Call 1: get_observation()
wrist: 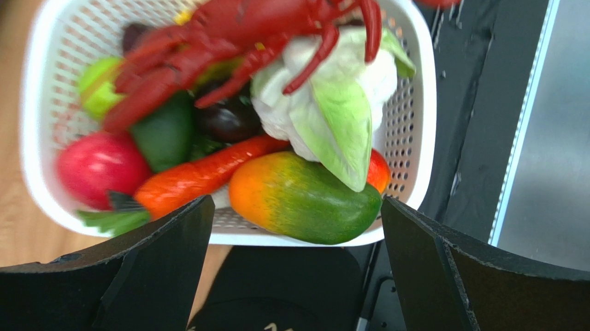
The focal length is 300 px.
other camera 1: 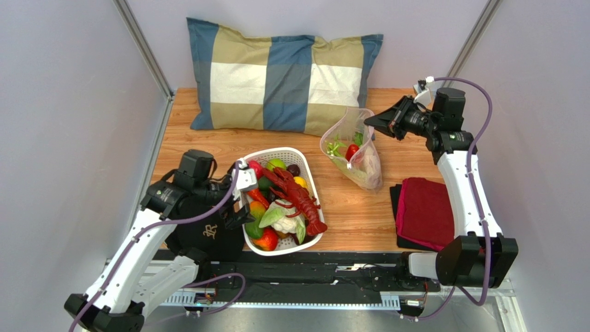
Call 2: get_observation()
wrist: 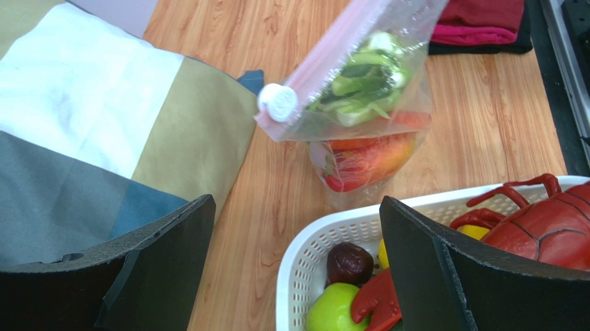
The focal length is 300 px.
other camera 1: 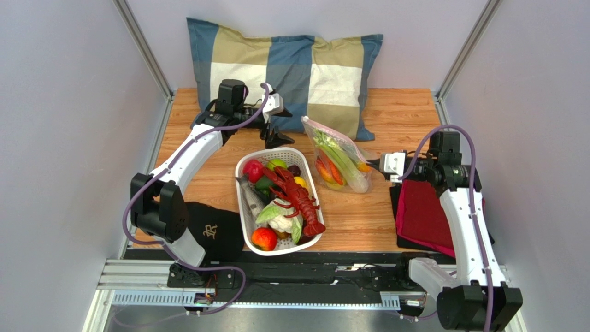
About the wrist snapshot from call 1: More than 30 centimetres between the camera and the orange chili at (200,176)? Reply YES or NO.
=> NO.
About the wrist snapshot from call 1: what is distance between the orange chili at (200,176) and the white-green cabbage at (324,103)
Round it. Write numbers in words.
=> Twelve centimetres.
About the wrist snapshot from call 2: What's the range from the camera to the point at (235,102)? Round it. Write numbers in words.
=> Forty-two centimetres.
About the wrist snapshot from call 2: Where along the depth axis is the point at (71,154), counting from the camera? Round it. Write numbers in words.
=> Twenty-seven centimetres.
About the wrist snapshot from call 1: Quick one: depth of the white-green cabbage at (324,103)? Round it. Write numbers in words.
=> Nineteen centimetres.
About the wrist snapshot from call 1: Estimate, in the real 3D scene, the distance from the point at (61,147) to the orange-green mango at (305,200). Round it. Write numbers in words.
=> Twenty-four centimetres.
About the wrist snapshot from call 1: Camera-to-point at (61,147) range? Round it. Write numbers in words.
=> Twenty-eight centimetres.
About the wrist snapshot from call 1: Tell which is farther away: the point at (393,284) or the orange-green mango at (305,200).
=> The point at (393,284).
